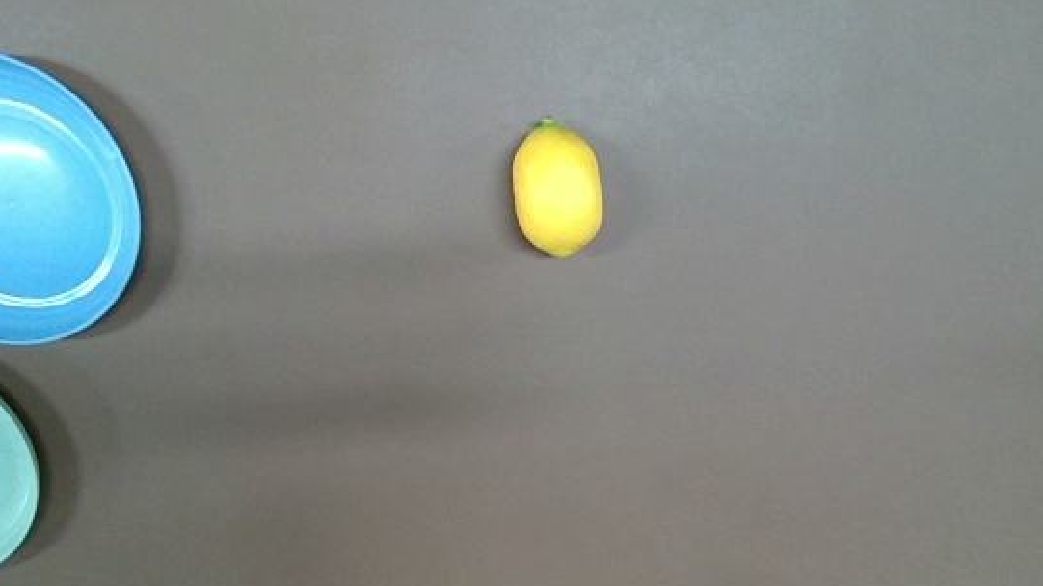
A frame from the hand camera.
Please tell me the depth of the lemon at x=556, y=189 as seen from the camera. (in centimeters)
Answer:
Roughly 48.4 cm from the viewpoint.
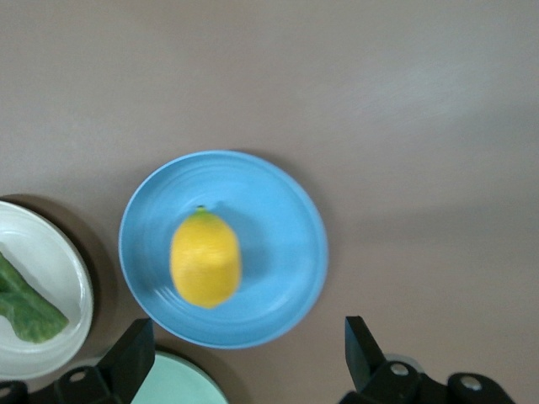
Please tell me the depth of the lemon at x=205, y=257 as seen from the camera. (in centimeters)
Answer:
Roughly 27.4 cm from the viewpoint.
